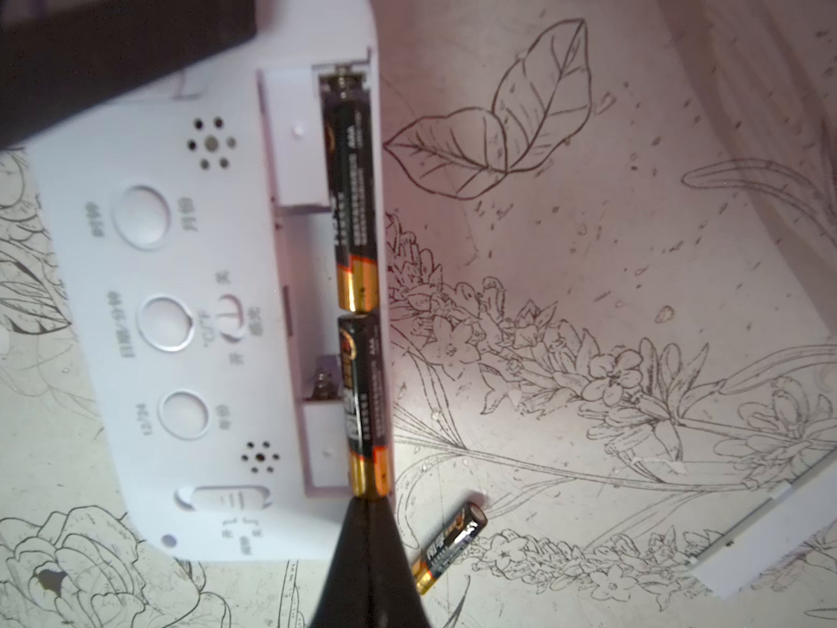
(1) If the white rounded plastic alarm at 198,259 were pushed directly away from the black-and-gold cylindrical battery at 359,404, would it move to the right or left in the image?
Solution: Left.
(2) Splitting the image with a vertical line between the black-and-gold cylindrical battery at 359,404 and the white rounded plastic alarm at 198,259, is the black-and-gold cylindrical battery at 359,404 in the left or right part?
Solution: Right.
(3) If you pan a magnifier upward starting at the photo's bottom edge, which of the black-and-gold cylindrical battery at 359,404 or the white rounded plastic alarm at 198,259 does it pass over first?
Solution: The black-and-gold cylindrical battery.
